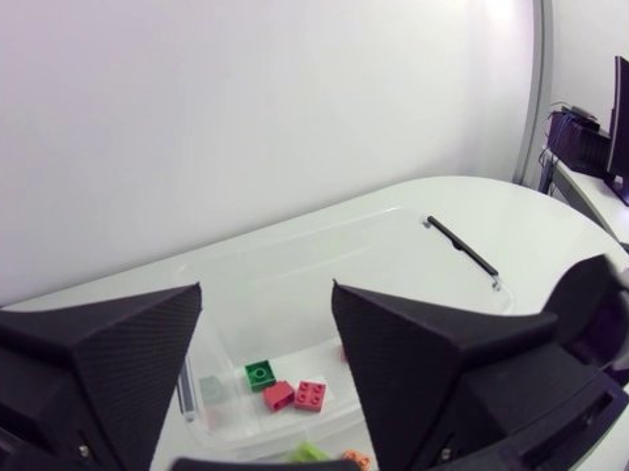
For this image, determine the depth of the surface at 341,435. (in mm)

Roughly 289 mm.

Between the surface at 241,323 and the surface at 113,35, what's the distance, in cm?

Roughly 44.6 cm.

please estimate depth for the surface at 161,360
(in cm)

Roughly 6.9 cm.

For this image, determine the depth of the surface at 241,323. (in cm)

Roughly 31.8 cm.

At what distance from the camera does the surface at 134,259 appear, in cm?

Roughly 50.3 cm.

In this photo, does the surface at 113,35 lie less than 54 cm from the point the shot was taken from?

Yes.

